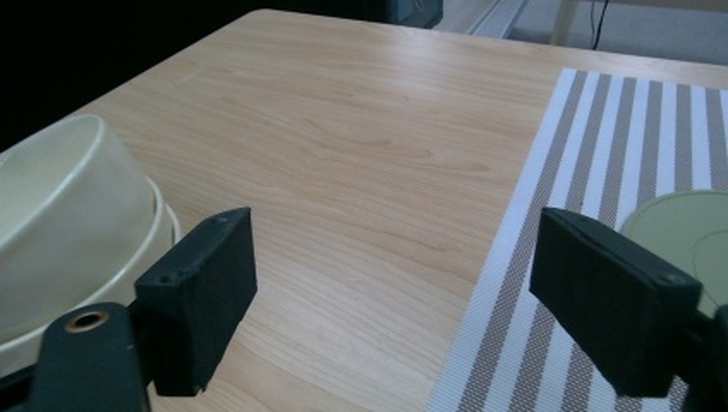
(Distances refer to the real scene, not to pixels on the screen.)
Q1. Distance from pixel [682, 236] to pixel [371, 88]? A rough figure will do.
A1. Around 0.30 m.

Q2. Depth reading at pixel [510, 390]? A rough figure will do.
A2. Around 0.19 m.

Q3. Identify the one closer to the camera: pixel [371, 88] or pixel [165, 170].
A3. Pixel [165, 170].

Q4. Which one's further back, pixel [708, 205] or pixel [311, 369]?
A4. Pixel [708, 205].

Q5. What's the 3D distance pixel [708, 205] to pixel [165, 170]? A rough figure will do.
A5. Around 0.44 m.

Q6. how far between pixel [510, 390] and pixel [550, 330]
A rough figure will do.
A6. Around 0.04 m.

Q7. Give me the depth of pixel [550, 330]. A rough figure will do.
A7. Around 0.21 m.

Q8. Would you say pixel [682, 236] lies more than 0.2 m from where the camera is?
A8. Yes.

